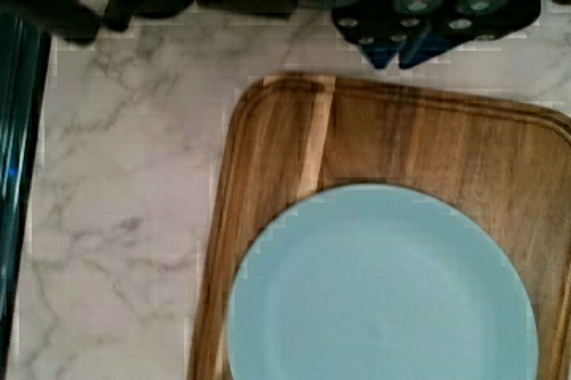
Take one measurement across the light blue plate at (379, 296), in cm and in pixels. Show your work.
Actual size ≈ 23.3 cm
Edges: (235, 282), (521, 282)
Size in the image = 521 − 235 = 286 px
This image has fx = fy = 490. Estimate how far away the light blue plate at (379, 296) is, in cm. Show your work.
Depth = focal length × actual size / size in the image = 490 × 23.3 / 286 = 39.9 cm
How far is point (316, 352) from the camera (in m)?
0.428
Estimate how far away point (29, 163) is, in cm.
50.9
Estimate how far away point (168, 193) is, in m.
0.478
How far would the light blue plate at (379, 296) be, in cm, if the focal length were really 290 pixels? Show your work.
Depth = focal length × actual size / size in the image = 290 × 23.3 / 286 = 23.6 cm
